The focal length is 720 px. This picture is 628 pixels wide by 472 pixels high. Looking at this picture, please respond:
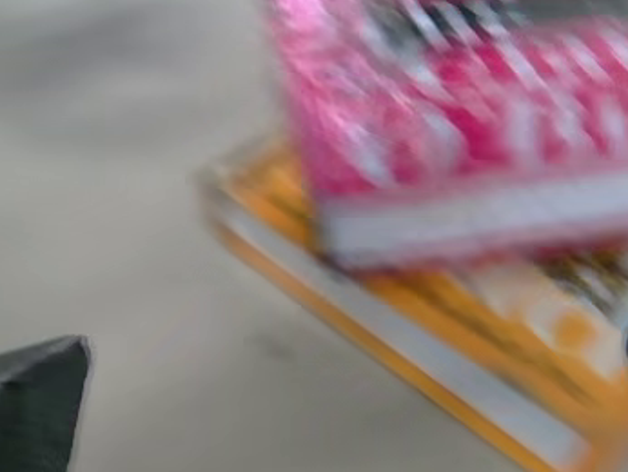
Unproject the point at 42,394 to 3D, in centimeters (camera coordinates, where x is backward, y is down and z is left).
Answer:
(-8.2, 1.9, 3.2)

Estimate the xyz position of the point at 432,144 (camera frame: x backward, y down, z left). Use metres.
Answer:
(-0.191, -0.024, -0.031)

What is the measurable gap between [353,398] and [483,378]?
1.58 inches

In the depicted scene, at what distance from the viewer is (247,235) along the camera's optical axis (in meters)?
0.254

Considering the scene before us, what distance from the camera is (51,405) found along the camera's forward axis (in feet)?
0.275

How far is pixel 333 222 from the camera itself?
0.196 metres

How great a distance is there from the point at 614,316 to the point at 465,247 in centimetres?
4.7

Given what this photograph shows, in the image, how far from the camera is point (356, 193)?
191 mm

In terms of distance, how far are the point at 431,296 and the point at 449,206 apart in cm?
3.1

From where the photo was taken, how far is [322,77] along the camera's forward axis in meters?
0.213

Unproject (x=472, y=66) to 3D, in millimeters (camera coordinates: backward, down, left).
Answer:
(-216, -50, -47)

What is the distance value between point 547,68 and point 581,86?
0.012 m

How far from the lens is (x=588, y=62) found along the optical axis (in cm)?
21.8

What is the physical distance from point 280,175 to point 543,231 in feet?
0.299

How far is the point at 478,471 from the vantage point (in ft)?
0.659

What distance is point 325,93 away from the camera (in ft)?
0.676

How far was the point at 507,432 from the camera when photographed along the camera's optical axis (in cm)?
20.3
